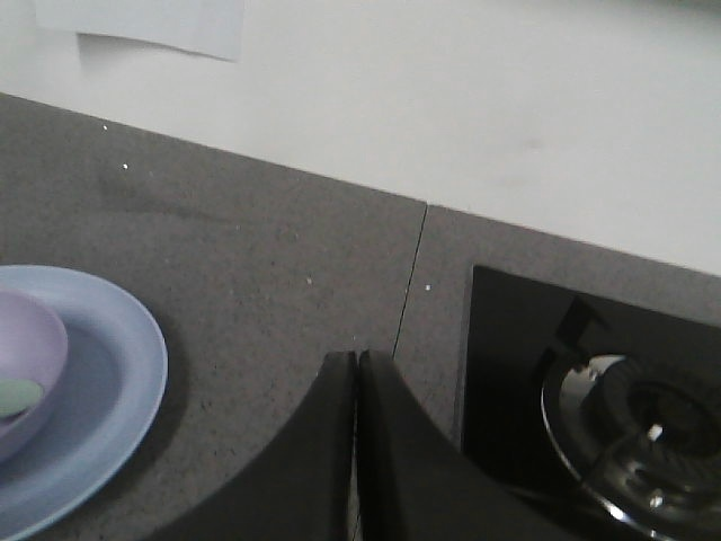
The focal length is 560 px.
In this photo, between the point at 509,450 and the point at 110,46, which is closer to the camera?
the point at 509,450

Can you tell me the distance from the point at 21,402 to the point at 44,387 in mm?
15

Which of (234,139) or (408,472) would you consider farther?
(234,139)

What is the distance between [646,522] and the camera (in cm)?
34.9

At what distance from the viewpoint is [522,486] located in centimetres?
36.6

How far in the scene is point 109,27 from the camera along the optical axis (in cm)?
57.7

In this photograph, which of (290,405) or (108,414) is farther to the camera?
(290,405)

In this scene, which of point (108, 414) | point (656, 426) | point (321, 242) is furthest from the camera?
point (321, 242)

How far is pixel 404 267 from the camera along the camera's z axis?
54.3 centimetres

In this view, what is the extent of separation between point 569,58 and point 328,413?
523 millimetres

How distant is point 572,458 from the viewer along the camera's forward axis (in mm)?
380

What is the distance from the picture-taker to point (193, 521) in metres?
0.060

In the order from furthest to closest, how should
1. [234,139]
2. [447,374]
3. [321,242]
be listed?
[234,139] → [321,242] → [447,374]

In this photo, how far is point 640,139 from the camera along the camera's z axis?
0.552 metres

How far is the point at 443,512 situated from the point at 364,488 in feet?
0.132

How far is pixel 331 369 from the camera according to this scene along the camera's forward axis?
0.353 ft

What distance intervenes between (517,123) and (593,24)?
110 mm

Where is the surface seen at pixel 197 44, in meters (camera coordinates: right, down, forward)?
(-0.174, -0.219, 0.593)

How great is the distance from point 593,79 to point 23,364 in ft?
1.722

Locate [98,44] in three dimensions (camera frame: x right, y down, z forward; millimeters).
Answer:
(-294, -230, 625)

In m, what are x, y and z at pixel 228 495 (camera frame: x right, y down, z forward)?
(-0.016, 0.029, 0.067)

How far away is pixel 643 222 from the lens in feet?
1.966

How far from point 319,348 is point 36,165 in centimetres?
37.1
